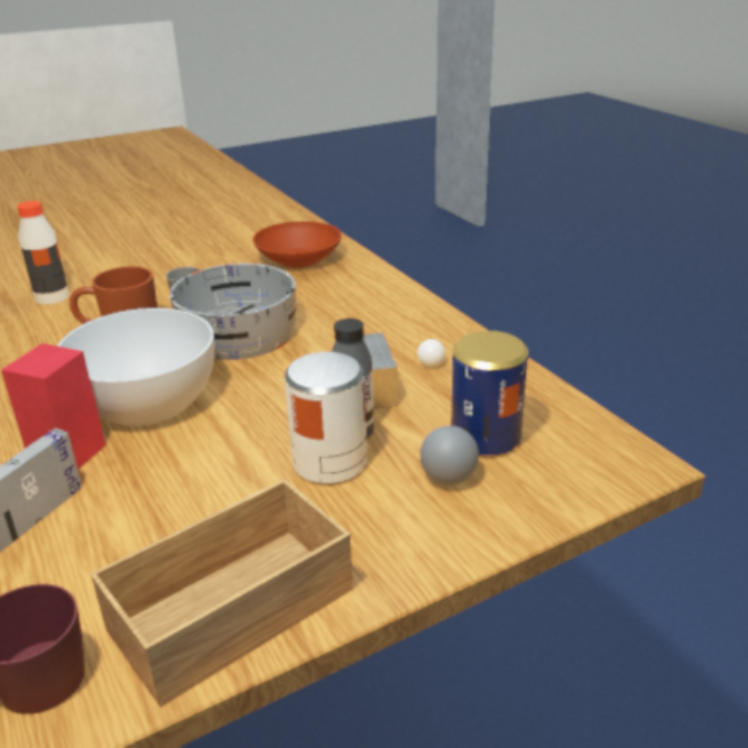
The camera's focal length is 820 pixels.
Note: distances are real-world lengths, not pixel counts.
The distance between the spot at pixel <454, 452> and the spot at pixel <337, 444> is 11 cm.
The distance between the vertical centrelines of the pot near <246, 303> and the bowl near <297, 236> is 24 cm.
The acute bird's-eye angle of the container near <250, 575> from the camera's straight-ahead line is 52°.
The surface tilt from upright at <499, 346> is 90°.
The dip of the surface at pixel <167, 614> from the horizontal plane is 0°.
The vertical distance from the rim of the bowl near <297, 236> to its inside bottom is 3 cm.
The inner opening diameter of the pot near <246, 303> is 15 cm.
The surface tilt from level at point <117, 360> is 58°.
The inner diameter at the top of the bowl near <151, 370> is 16 cm.
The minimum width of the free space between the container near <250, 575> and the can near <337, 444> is 7 cm.
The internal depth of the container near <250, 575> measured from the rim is 6 cm.
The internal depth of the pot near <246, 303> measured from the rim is 6 cm.
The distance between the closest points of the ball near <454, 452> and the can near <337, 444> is 6 cm.
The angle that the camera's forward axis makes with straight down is 59°.
